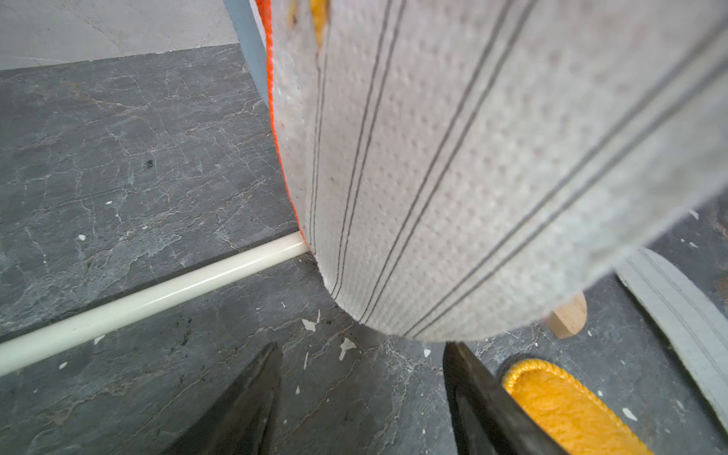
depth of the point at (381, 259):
7.4 cm
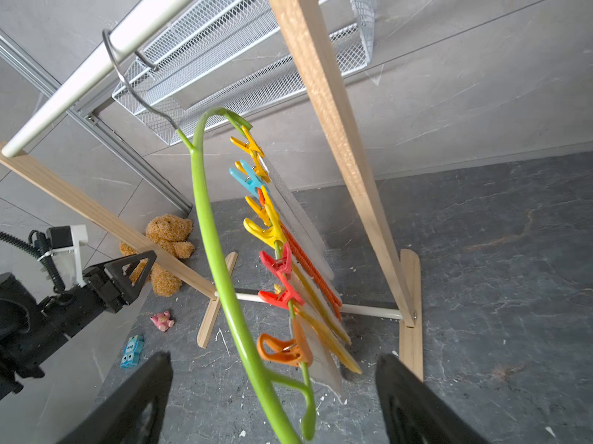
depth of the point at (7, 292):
26.3 cm
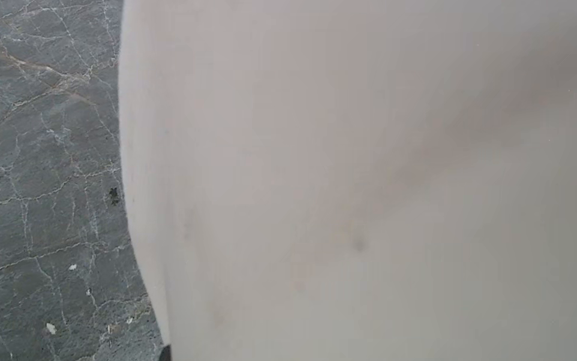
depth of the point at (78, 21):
23.1 cm
